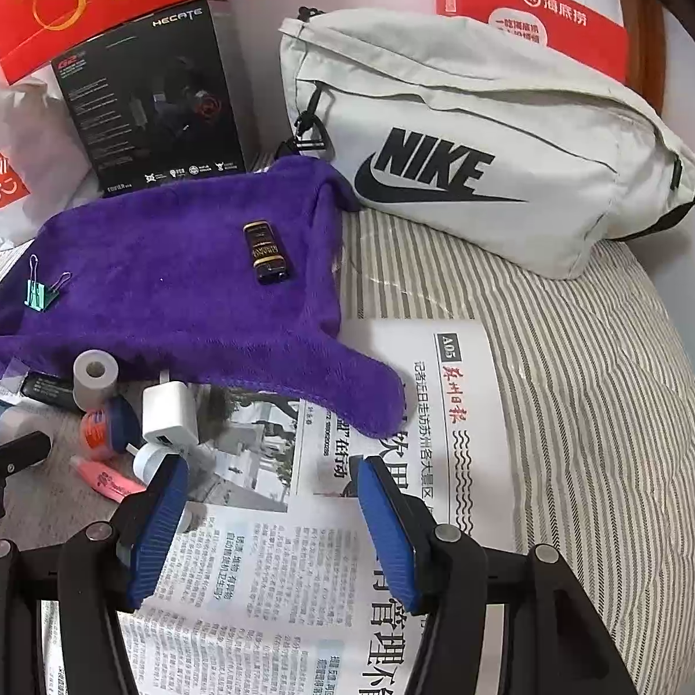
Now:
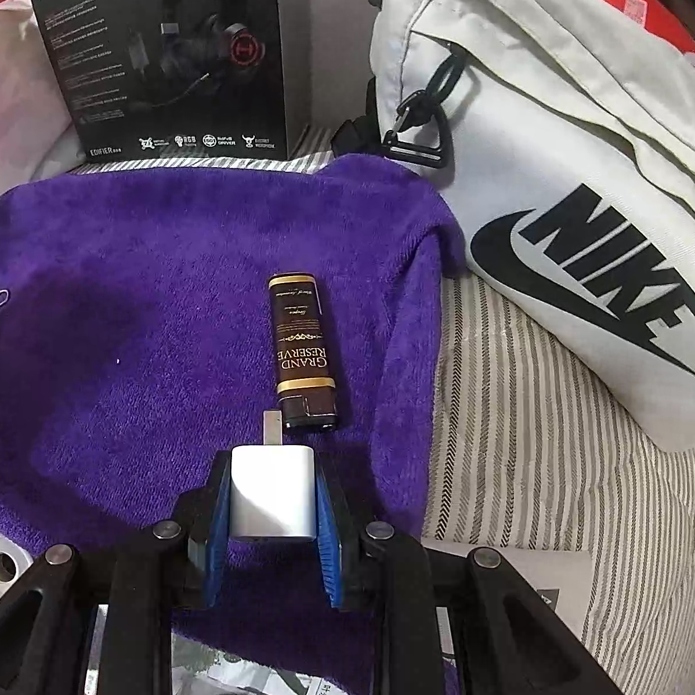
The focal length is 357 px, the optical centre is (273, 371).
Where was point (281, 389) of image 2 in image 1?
[255, 265]
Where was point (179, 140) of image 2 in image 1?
[173, 172]
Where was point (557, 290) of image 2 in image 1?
[406, 191]
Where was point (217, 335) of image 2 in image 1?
[218, 257]
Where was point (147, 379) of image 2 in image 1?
[181, 283]
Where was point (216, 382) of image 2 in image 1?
[220, 275]
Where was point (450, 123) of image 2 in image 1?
[323, 123]
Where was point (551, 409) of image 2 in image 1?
[429, 259]
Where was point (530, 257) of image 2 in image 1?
[384, 178]
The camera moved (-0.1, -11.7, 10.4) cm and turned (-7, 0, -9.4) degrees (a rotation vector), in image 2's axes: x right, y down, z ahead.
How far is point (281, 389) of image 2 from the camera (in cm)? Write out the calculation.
In image 1: (255, 265)
Lens distortion: small
With the camera's turn undone = (255, 265) rotated by (7, 0, 9.4) degrees = (276, 214)
Disparity in y = 214 - 389 = -175 px
Pixels from centre = 214 - 371 = -157 px
Depth = (focal length * move down - pixels from centre * move ahead) / disparity = (357 * (-11.7) - (-157) * 10.4) / (-175) = (-4176.9 - (-1632.8)) / (-175) = -2544.1 / (-175) = 14.5 cm
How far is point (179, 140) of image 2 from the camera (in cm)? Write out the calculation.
In image 1: (173, 172)
Lens distortion: too large to triangulate
Depth: about 25.0 cm
